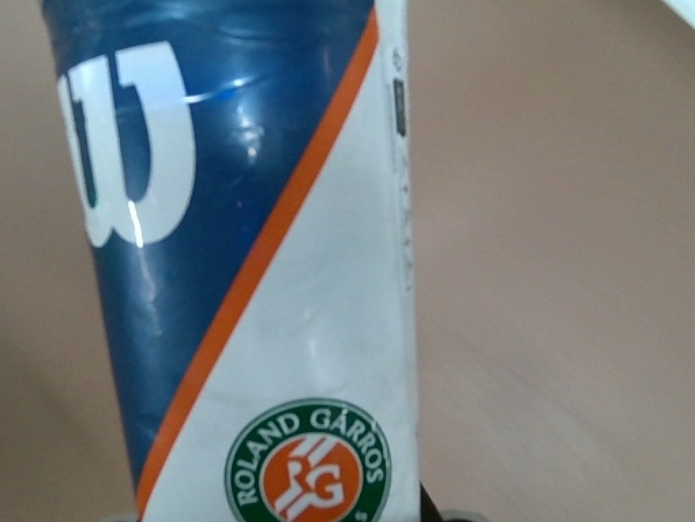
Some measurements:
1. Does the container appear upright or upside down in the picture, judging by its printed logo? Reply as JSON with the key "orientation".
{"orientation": "upright"}
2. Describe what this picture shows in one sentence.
A close view of a shiny blue and white container with an orange diagonal stripe, a large white W and a round green and orange Roland Garros logo, against a brownish tan background.
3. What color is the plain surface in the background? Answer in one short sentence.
The background surface is a plain brownish tan.
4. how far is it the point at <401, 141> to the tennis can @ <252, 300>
0.037m
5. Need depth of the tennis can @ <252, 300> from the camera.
0.087m
